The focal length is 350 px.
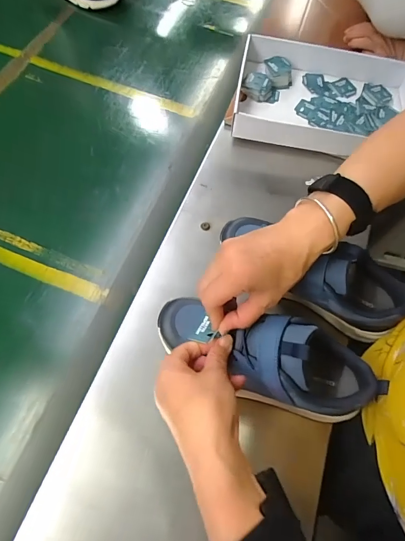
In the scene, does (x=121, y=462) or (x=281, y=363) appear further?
(x=121, y=462)

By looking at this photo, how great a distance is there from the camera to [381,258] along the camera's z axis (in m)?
1.147

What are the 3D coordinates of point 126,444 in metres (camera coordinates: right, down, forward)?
(-0.077, 0.175, 0.382)

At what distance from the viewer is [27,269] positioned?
48.1 cm

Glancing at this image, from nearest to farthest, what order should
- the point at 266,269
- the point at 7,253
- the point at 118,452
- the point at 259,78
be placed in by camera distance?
the point at 266,269 < the point at 118,452 < the point at 7,253 < the point at 259,78

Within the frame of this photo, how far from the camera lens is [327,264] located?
0.357m

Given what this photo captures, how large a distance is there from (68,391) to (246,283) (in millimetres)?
255

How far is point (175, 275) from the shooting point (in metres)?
0.460

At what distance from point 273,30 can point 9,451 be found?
971mm

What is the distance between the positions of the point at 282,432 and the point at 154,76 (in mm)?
611

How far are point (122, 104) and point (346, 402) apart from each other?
55.1 cm

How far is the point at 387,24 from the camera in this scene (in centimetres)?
54.2

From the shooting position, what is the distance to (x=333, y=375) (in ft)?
1.235

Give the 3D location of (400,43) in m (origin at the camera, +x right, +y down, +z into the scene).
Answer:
(0.353, -0.405, 0.574)

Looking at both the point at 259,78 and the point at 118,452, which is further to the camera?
the point at 259,78

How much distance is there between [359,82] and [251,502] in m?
0.641

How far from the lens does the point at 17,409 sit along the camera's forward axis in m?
0.419

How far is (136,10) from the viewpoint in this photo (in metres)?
0.703

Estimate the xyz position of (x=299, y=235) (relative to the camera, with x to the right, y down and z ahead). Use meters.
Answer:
(0.090, -0.033, 0.317)

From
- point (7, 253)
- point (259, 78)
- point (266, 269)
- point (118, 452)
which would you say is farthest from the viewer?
point (259, 78)

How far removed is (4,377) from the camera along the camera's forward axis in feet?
1.415

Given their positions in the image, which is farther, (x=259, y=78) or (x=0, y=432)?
(x=259, y=78)

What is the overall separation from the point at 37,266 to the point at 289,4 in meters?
0.818
